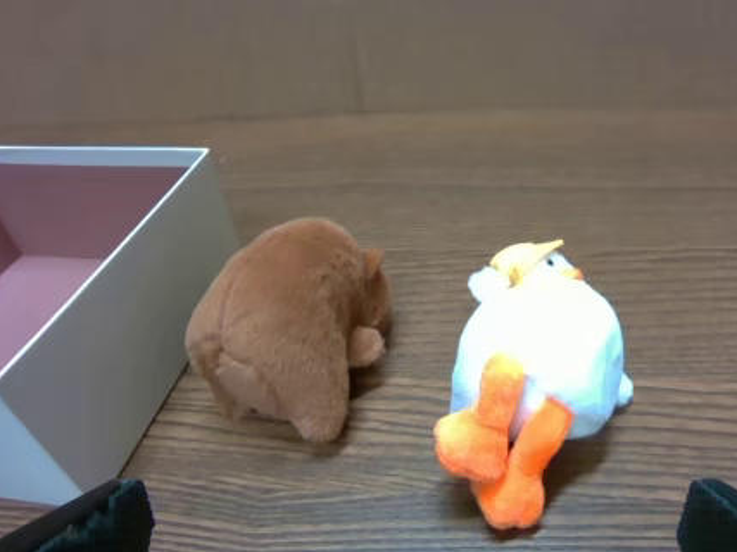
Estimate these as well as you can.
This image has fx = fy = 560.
### Does the end effector have to travel left to line up with the brown plush? Return JSON.
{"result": true}

### How far is it, along the gripper's heading, from the fingertips to the brown plush (centimetres)? Return JSON.
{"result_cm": 15.7}

